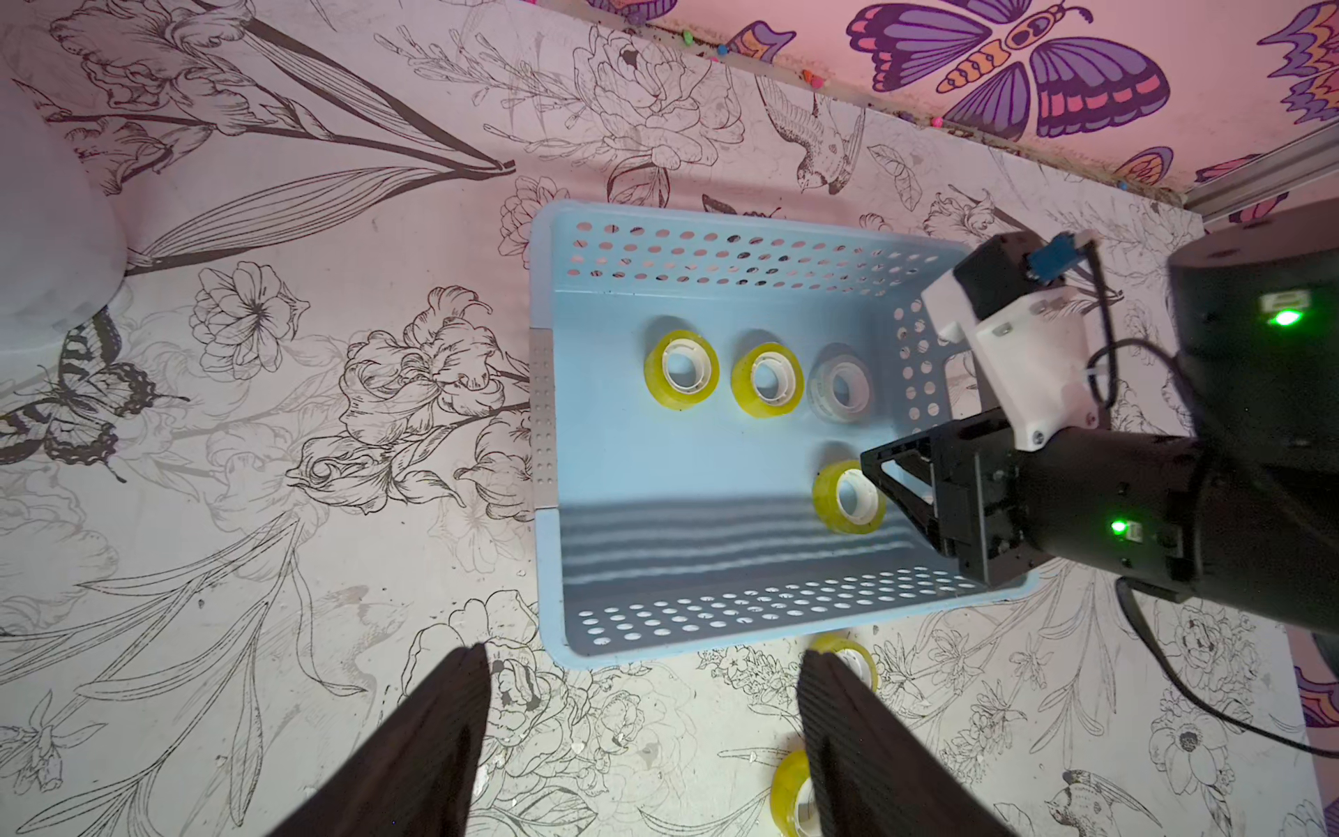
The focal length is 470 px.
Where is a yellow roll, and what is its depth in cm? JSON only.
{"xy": [681, 344], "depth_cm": 31.7}
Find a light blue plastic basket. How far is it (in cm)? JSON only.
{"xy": [690, 556], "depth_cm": 30.7}
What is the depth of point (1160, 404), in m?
0.459
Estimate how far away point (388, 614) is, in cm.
25.8
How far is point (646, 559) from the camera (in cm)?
29.9
